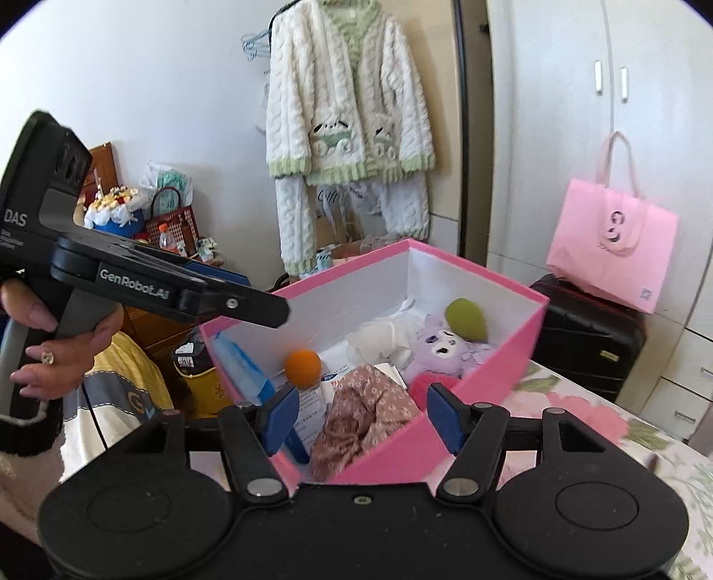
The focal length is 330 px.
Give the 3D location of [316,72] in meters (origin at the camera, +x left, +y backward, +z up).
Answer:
(0.128, -0.753, 0.684)

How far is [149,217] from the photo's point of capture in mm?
1061

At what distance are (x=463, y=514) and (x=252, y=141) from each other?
157.8 centimetres

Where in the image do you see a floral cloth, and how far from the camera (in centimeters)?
(365,410), 29.2 centimeters

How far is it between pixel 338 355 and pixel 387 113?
885mm

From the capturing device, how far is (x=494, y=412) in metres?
0.091

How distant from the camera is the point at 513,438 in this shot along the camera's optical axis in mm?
81

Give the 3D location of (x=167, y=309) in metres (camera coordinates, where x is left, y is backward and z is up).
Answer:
(0.083, -0.125, 0.002)

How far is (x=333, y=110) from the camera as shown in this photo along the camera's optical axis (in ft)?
2.690

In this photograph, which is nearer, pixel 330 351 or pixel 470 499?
pixel 470 499

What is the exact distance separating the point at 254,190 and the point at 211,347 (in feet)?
4.458

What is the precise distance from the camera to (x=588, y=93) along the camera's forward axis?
0.552 metres

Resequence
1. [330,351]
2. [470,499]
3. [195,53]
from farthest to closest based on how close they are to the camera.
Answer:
[195,53]
[330,351]
[470,499]

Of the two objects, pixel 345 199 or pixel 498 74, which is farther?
pixel 345 199

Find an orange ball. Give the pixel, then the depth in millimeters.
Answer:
(303, 366), 358 millimeters

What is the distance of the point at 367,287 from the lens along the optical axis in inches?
16.30

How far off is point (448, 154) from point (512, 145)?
301mm

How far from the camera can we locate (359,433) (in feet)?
0.910

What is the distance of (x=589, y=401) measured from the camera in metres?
0.311
